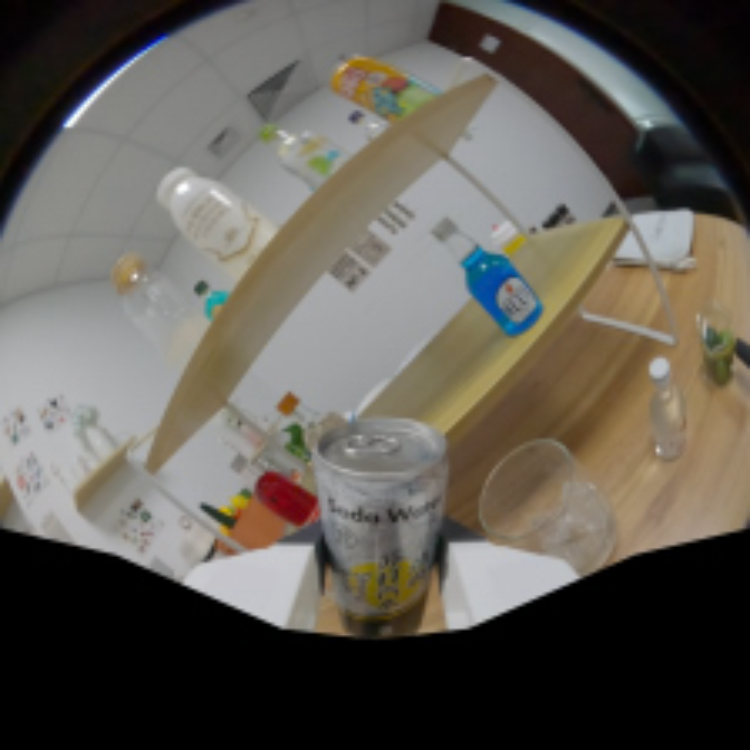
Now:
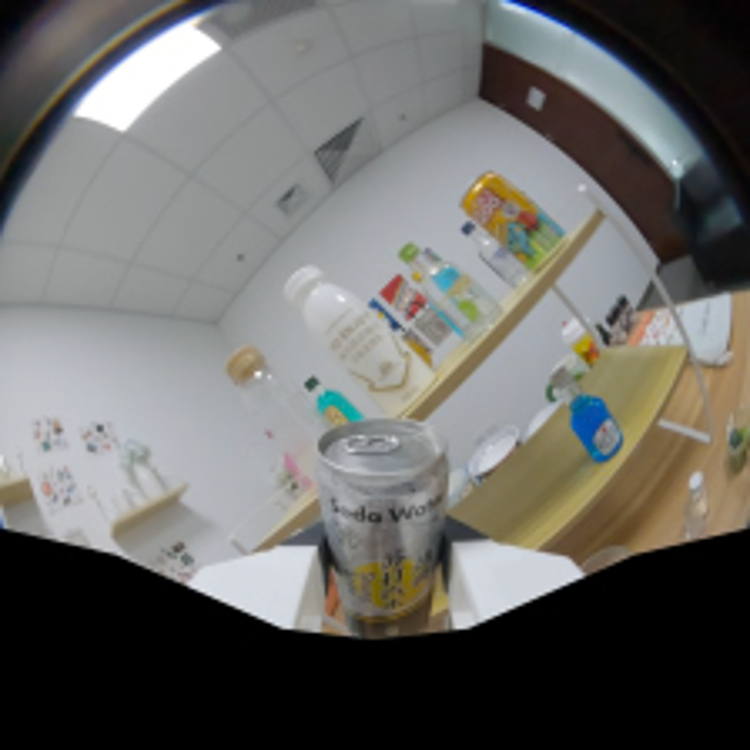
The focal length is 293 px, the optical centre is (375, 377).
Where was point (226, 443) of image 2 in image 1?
[170, 390]
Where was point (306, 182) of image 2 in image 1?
[238, 123]
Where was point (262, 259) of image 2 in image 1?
hidden
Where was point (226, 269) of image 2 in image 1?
[159, 218]
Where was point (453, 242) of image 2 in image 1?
hidden
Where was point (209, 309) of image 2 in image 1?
[146, 261]
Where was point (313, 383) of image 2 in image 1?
[202, 287]
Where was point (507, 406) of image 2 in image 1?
hidden
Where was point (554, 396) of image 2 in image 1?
hidden
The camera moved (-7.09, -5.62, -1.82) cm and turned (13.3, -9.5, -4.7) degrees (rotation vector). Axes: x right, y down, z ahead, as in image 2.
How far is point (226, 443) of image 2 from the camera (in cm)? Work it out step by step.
Match in image 1: (170, 390)
Lens distortion: too large to triangulate
Depth by eye ≈ 139.3 cm
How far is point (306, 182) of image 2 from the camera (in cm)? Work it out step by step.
Match in image 1: (238, 123)
Lens distortion: too large to triangulate
Depth by eye ≈ 177.0 cm
